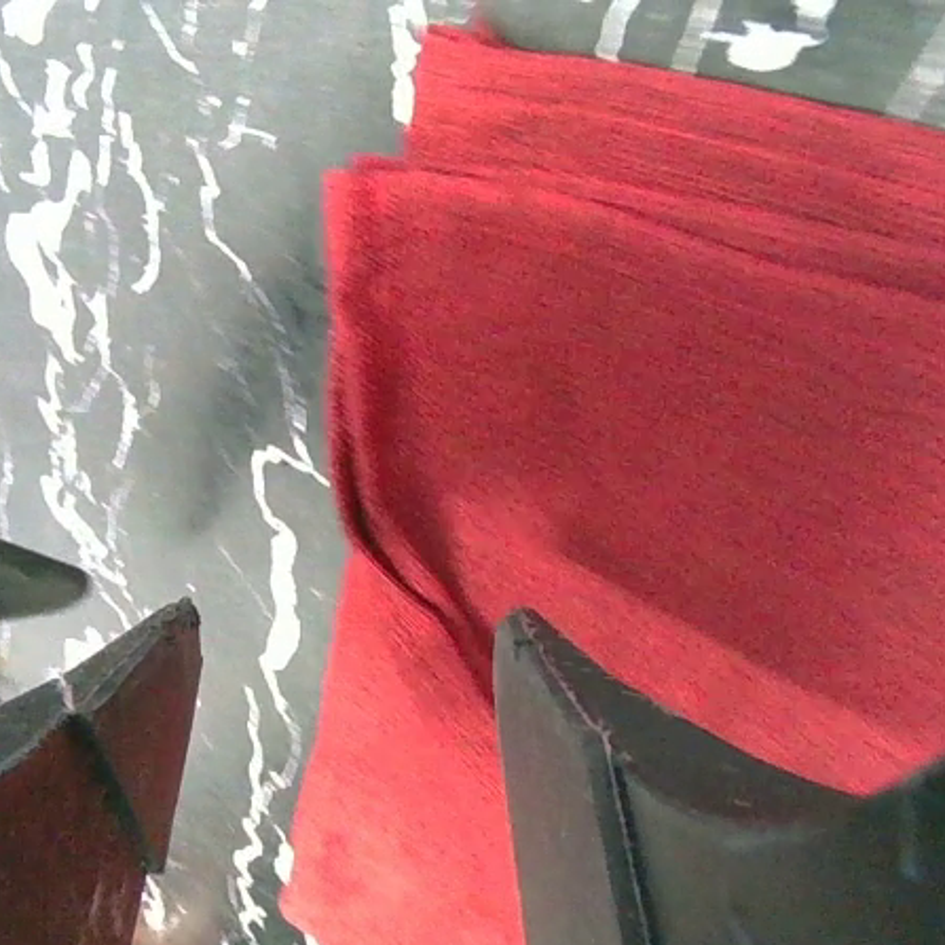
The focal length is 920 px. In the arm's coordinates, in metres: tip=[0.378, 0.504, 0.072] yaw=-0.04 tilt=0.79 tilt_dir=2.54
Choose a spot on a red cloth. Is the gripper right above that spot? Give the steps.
Red cloth: pixel (806, 390)
Going straight down, the gripper lands at: (482, 533)
Error right in the picture ≈ 0.051 m
Error up in the picture ≈ 0.041 m
Picture right, in the arm's axes = (cos(yaw), sin(yaw)) = (cos(-0.04), sin(-0.04)) = (0.999, -0.040)
Picture up, in the arm's axes = (-sin(yaw), cos(yaw)) = (0.040, 0.999)
Move = error right · picture right + error up · picture up = 0.051 · (0.999, -0.040) + 0.041 · (0.040, 0.999) = (0.053, 0.039) m
Goal = tip + move = (0.378, 0.504) + (0.053, 0.039) = (0.431, 0.543) m
Length of the move = √(0.053² + 0.039²) = 0.066 m
Lined up (within 0.02 m)? 0.066 ≥ 0.02, so no
